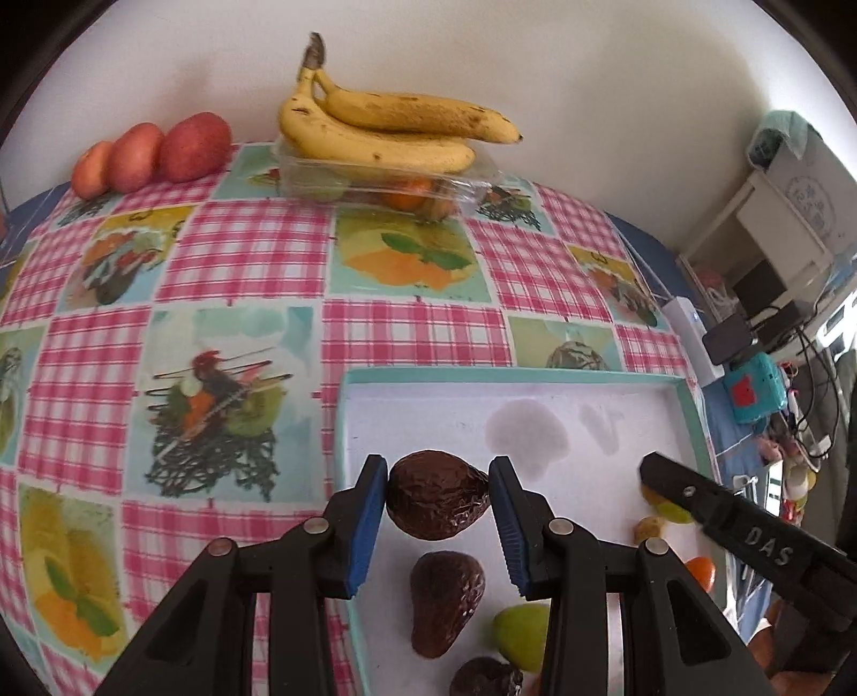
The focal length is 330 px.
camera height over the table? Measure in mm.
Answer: 165 mm
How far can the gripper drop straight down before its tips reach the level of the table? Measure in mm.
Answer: 37 mm
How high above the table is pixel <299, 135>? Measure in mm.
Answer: 61 mm
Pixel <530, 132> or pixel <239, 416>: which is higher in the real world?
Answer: Pixel <530, 132>
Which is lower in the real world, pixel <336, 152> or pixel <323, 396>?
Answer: Pixel <323, 396>
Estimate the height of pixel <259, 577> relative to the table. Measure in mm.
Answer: 83 mm
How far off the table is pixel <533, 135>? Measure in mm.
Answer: 50 mm
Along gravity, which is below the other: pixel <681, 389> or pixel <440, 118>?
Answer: Pixel <681, 389>
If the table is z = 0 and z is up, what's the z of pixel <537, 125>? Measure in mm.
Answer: 65 mm
